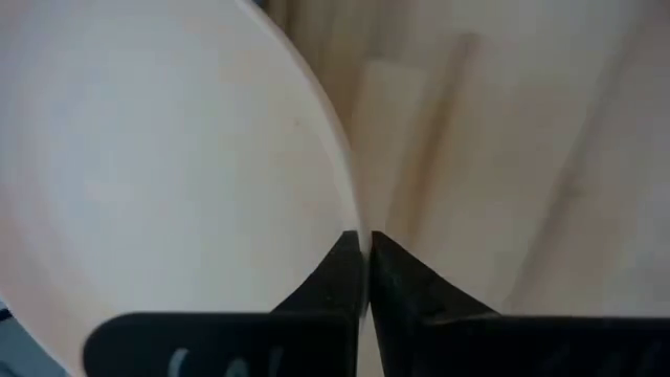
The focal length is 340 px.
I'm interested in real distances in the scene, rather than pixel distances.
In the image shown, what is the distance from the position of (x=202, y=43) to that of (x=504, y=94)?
172 millimetres

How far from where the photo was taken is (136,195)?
16.0 cm

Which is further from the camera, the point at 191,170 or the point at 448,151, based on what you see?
the point at 448,151

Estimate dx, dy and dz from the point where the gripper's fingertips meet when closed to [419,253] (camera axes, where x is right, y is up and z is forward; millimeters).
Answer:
(49, -25, 133)

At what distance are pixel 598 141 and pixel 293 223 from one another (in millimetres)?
184

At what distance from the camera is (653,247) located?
19.6cm

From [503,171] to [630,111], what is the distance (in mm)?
72

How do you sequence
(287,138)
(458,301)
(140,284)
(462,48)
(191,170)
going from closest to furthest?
(458,301) < (287,138) < (191,170) < (140,284) < (462,48)

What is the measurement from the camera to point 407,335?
0.214 feet

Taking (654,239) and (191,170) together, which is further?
(654,239)

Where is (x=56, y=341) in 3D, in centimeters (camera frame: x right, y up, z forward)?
(-15.0, -8.0, 17.8)

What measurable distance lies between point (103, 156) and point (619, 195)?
27.8 cm

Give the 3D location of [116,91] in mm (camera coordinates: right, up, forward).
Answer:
(-94, 43, 143)

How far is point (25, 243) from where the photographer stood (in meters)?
0.177

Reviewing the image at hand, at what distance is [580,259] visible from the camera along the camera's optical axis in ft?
0.686

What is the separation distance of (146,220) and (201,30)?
3.72 inches

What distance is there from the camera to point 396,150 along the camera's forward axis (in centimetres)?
23.3

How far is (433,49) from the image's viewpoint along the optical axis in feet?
0.697

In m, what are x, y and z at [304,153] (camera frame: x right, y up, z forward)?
(-0.012, 0.014, 0.120)

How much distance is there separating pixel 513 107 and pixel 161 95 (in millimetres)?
191

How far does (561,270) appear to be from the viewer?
8.43 inches

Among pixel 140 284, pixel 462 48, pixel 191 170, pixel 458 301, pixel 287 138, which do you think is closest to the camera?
pixel 458 301

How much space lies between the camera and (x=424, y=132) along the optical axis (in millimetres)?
225

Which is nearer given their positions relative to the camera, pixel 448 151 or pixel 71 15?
pixel 71 15

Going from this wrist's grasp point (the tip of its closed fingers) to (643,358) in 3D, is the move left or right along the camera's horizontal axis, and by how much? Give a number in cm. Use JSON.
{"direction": "right", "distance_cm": 2.3}

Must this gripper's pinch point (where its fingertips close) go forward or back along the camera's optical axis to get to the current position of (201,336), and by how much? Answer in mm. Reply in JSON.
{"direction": "back", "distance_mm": 75}

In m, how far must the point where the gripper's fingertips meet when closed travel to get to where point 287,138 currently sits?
0.048
